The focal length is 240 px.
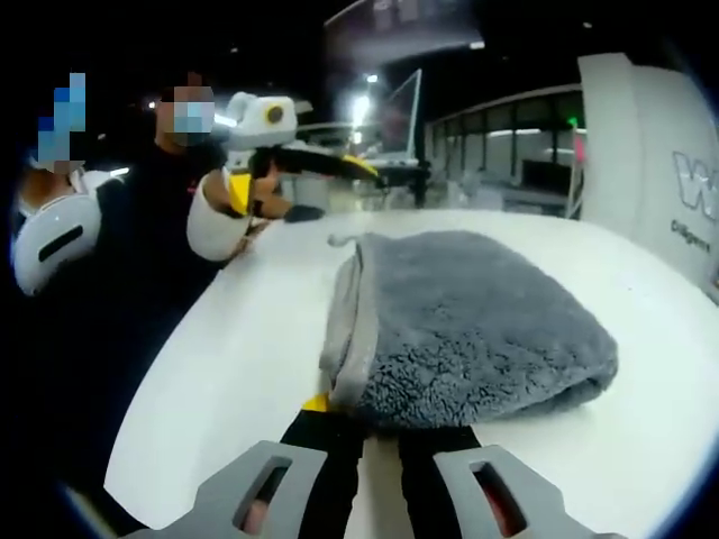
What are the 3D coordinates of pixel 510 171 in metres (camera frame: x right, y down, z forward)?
(2.475, -1.947, 3.499)

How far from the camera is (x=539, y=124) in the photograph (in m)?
2.538

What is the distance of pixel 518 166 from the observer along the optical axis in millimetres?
3302

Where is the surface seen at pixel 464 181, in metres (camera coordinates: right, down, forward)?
(0.966, -1.039, 2.275)

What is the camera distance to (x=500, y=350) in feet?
0.340

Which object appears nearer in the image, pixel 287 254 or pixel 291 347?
pixel 291 347

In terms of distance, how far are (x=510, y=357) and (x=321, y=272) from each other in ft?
0.777

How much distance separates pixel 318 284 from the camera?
26.3 cm

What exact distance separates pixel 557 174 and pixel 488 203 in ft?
4.927

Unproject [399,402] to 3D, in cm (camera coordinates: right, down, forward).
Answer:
(0.9, 4.6, 8.0)

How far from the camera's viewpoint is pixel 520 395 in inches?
3.39

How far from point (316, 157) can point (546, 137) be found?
13.698 ft

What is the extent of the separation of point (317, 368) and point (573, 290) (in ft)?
1.046

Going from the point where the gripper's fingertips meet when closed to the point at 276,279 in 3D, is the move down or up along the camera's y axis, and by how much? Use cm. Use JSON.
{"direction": "up", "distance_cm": 5.4}

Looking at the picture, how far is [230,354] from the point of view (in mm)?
158

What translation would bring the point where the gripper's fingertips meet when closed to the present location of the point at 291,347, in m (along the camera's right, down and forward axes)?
(-0.075, -0.002, 0.044)

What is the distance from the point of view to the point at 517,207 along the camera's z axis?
1.970m

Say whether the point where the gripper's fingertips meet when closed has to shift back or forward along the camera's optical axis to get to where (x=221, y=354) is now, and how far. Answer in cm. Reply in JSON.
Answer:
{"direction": "forward", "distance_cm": 2.9}

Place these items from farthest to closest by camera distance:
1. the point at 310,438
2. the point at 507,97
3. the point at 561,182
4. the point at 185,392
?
the point at 507,97
the point at 561,182
the point at 185,392
the point at 310,438

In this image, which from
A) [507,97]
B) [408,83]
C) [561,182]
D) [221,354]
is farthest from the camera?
[507,97]

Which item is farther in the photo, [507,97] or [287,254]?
[507,97]

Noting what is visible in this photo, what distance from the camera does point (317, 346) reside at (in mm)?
175

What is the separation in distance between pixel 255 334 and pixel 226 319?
0.046 m

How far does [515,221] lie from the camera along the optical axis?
569mm

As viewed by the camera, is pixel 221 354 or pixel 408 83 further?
pixel 408 83

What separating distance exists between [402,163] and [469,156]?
4.985 m

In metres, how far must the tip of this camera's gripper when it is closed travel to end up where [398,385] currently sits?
0.046
